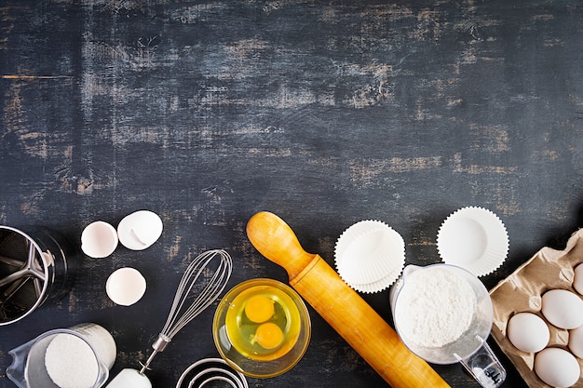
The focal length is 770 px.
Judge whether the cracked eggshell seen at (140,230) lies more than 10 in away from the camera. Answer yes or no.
Yes

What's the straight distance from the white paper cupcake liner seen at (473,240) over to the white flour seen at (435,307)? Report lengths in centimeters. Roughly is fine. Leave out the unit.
10

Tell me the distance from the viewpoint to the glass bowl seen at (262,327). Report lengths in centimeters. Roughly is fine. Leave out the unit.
85

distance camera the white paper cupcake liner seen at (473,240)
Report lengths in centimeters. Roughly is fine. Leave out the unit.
87

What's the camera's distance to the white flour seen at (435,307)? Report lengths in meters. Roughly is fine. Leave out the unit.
0.82

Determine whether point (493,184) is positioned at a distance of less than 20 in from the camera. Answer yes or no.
No

